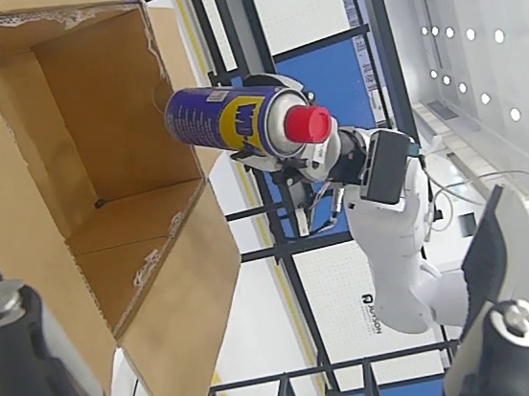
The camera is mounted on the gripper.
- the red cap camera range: 39.5 centimetres
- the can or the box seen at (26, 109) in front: the can
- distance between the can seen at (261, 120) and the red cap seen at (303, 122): 3.7 centimetres
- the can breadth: 5.8 centimetres
